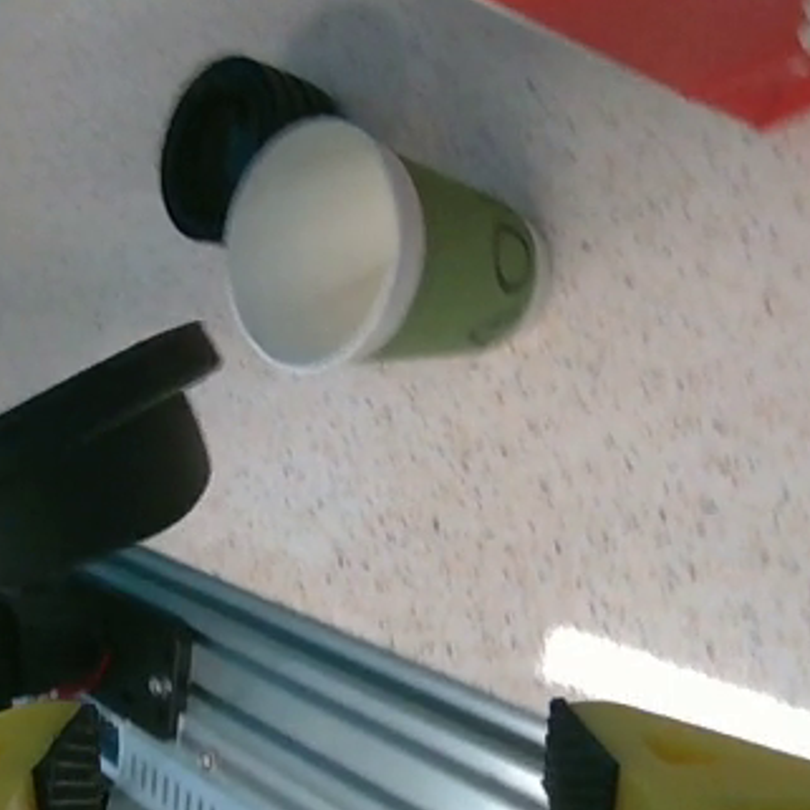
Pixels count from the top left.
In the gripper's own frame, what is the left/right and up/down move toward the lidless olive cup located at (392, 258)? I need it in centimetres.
The alignment correction needed for the lidless olive cup located at (392, 258) in the end effector's frame is 2.5 cm to the right and 3.3 cm down.
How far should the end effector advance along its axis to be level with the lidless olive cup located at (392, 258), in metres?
The forward distance from the fingertips along the gripper's pointing direction to the lidless olive cup located at (392, 258) is 0.233 m.
